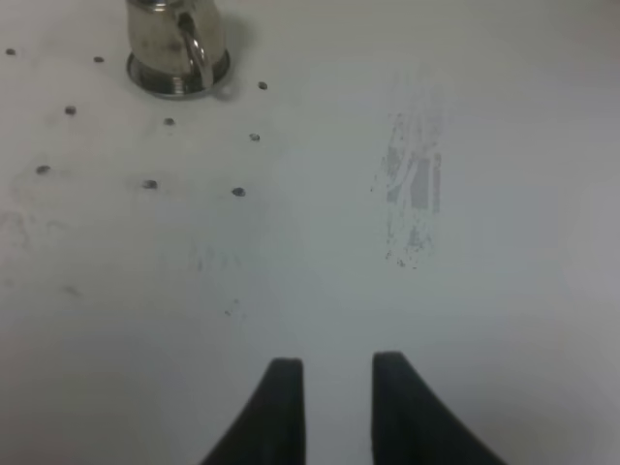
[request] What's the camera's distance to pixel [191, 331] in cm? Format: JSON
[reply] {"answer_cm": 39.7}
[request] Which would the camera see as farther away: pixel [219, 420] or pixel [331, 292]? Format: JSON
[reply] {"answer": "pixel [331, 292]"}
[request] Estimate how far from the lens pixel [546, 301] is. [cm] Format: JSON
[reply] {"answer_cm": 42.4}
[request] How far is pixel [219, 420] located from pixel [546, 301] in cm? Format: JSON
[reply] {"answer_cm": 24.1}
